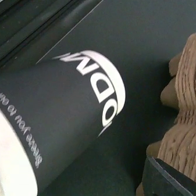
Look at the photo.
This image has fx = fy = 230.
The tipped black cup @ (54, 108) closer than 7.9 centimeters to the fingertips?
yes
